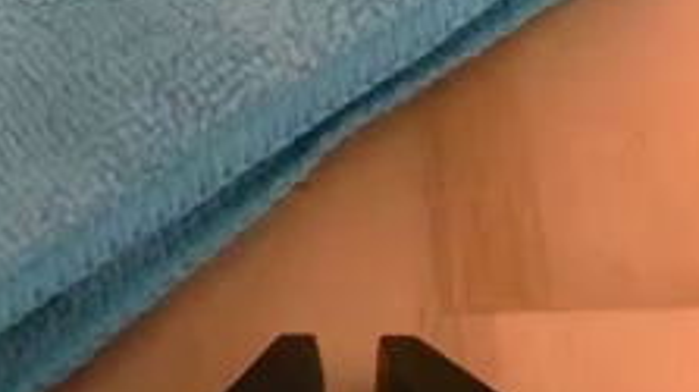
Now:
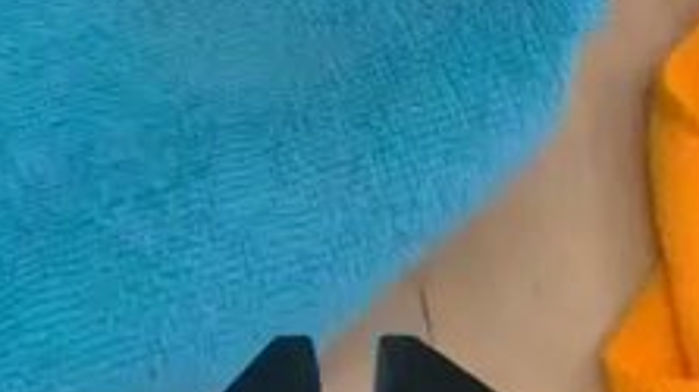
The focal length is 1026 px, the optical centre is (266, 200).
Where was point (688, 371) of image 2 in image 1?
out of view
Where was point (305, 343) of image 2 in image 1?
on the gripper
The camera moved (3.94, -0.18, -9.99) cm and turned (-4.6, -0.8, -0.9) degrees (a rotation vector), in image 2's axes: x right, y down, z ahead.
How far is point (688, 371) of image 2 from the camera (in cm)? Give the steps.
Match in image 1: out of view, so can't triangulate
Estimated depth ≈ 20.5 cm
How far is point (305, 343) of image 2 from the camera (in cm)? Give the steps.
Match in image 1: it moves with the camera, so can't triangulate
Estimated depth ≈ 10.5 cm
